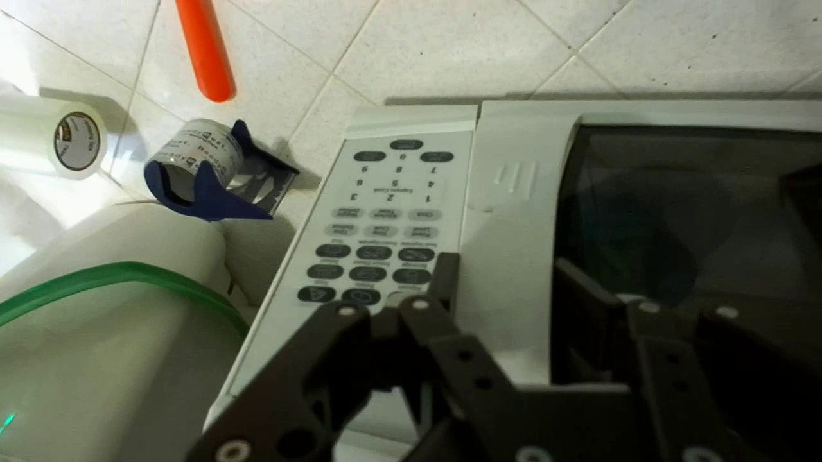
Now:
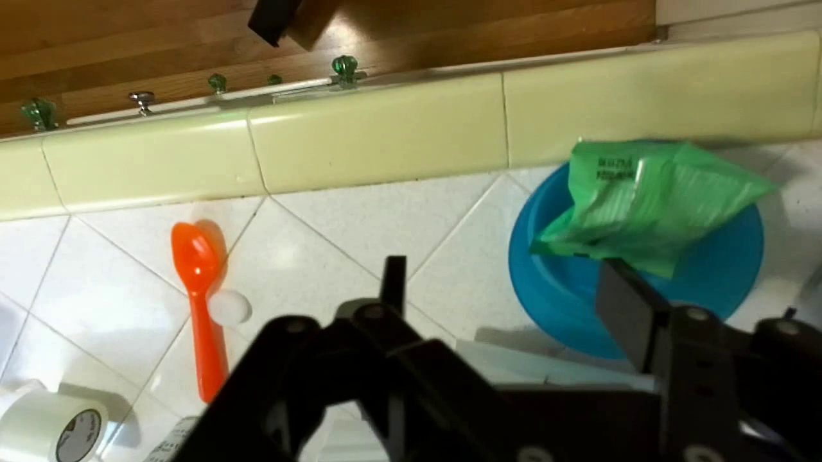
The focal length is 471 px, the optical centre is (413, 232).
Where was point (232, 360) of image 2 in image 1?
[233, 46]
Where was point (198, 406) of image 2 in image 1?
[203, 103]
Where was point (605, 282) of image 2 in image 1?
on the gripper
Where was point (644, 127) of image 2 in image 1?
out of view
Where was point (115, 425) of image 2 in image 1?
[117, 138]
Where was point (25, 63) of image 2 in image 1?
out of view
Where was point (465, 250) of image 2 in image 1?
out of view
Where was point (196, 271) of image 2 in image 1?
out of view
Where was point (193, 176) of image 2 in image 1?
out of view
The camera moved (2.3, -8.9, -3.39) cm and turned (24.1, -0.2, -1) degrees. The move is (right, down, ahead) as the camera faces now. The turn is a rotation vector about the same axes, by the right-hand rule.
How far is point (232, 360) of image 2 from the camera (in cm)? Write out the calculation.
In image 1: (233, 46)
Lens distortion: small
With the camera's turn undone = (233, 46) rotated by (-24.1, 0.2, 1) degrees = (249, 250)
Shift in y = 250 - 360 = -110 px
Pixels from centre = 250 - 232 = 18 px
Depth = (focal length · move down - pixels from centre · move ahead) / shift = (471 · (-8.9) - 18 · (-3.39)) / (-110) = (-4191.9 - (-61.02)) / (-110) = -4130.88 / (-110) = 37.6 cm
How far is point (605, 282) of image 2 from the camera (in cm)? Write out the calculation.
In image 1: it moves with the camera, so can't triangulate
Estimated depth ≈ 15.9 cm
